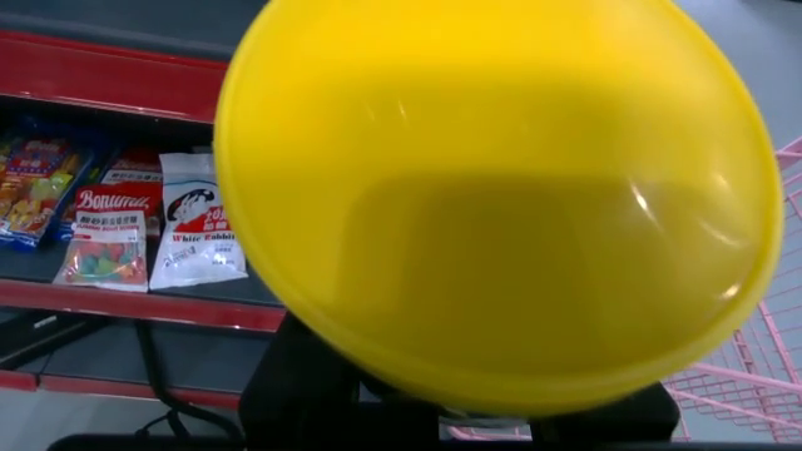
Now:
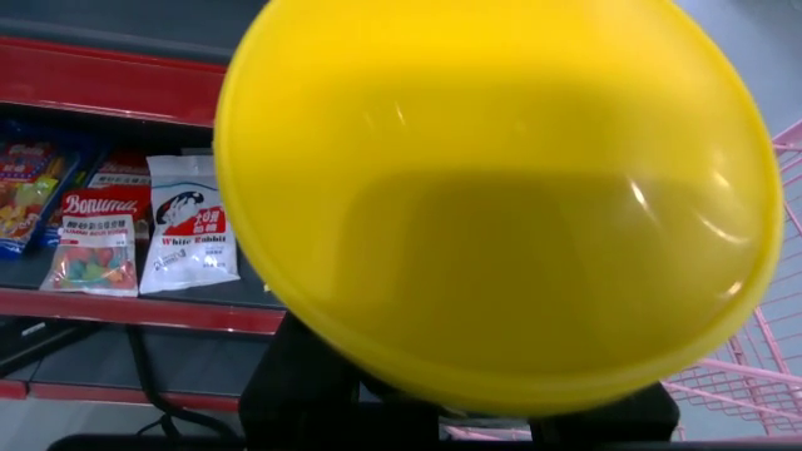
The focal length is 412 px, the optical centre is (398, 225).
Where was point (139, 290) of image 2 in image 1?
[149, 285]
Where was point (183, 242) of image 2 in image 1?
[193, 239]
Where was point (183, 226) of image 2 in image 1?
[193, 223]
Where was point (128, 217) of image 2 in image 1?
[140, 213]
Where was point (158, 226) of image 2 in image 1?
[169, 222]
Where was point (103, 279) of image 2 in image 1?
[114, 274]
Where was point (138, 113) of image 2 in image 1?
[151, 110]
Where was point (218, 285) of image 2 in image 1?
[227, 282]
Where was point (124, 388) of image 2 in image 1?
[132, 383]
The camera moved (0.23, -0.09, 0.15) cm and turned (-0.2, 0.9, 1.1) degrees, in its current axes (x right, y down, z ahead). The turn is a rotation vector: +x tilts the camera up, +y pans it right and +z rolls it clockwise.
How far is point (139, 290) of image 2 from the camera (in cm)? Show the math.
Match in image 1: (149, 285)
Lens distortion: small
Without the rotation = (149, 285) rotated by (0.2, -0.9, -1.1) degrees = (141, 289)
Shift in x = 141 − 139 = 2 px, too small to triangulate
Estimated depth ≈ 59.4 cm
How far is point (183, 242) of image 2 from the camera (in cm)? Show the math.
Match in image 1: (193, 239)
Lens distortion: small
Without the rotation = (193, 239) rotated by (0.2, -0.9, -1.1) degrees = (185, 242)
Shift in x = 185 − 183 = 2 px, too small to triangulate
Estimated depth ≈ 61.0 cm
